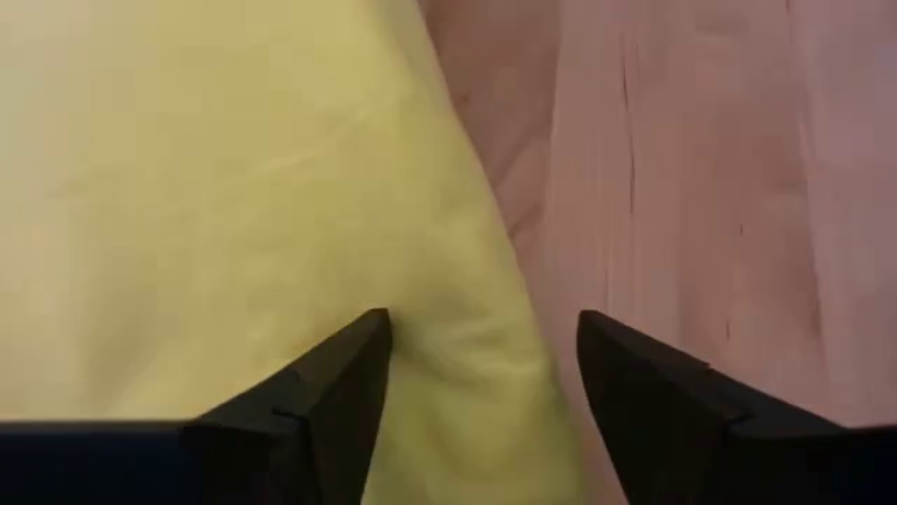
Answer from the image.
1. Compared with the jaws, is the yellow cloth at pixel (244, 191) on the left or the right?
left
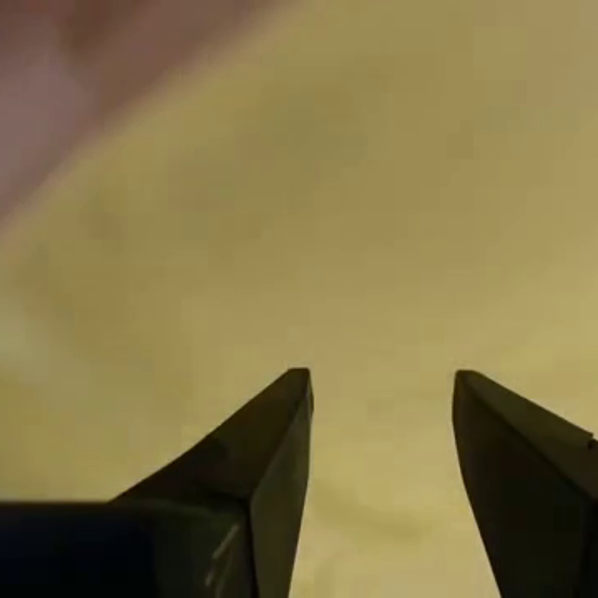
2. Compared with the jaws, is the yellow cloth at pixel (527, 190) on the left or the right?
right
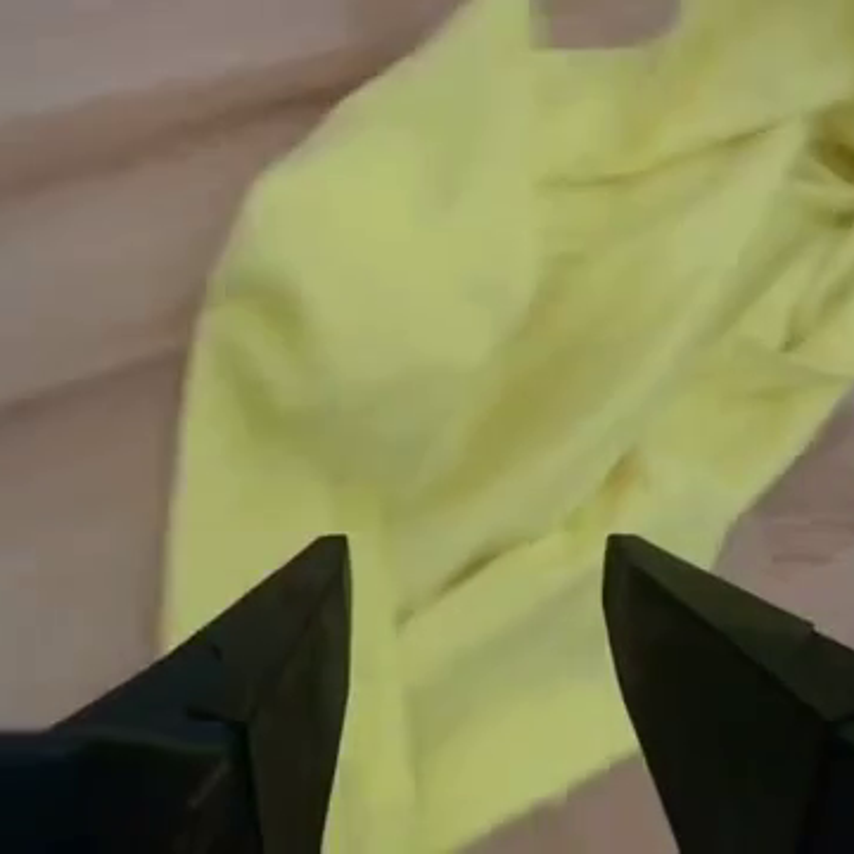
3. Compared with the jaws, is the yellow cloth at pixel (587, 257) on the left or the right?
right
